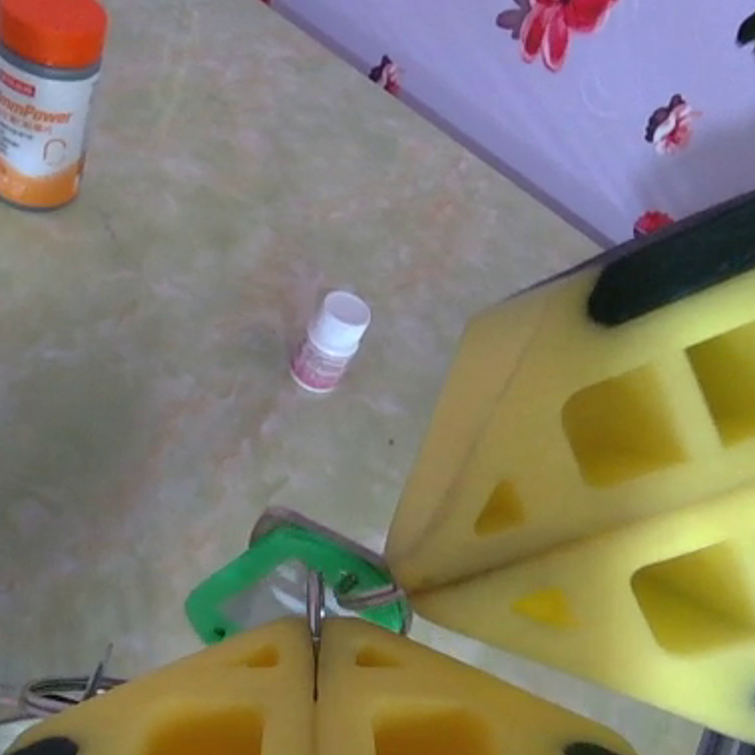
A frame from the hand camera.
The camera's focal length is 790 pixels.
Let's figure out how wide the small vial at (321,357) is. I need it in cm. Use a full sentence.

The small vial at (321,357) is approximately 2.5 cm in width.

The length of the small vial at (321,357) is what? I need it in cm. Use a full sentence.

The longest side of the small vial at (321,357) is approximately 5.7 cm.

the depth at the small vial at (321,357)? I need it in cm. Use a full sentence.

The small vial at (321,357) appears at a camera distance of 40.3 cm.

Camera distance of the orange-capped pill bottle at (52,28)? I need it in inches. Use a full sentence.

The estimated depth of the orange-capped pill bottle at (52,28) from the camera is 14.4 in.

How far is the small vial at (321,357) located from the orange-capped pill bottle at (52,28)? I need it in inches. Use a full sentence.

A string stretched from the small vial at (321,357) to the orange-capped pill bottle at (52,28) would measure 8.0 in.

